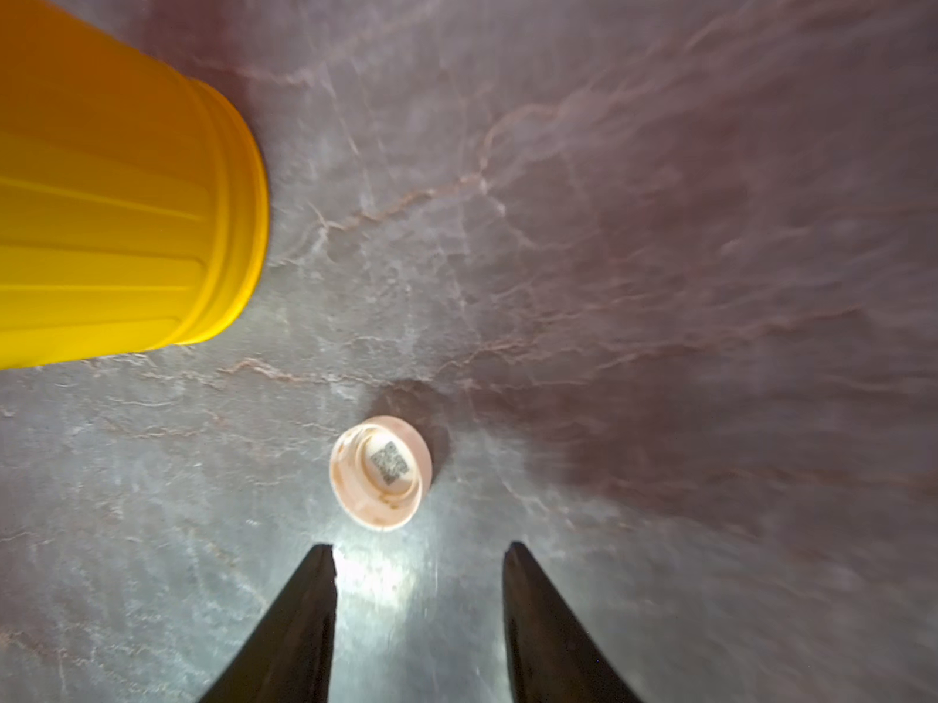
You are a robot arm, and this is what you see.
Suppose a straight sweep across the picture passes the yellow pencil cup @ [63, 186] and then the small white cap @ [379, 455]. Does it end on the left or right side?
right

Mirror the photo across its vertical centre line. From the small white cap @ [379, 455], which way is the yellow pencil cup @ [63, 186] now, left or right?
right

Tearing strips off a print of this image starting at its top, which of the yellow pencil cup @ [63, 186] or the small white cap @ [379, 455] is torn away first?
the yellow pencil cup

Would the yellow pencil cup @ [63, 186] need a longer hook than the small white cap @ [379, 455] to pull it in to the camera?
no

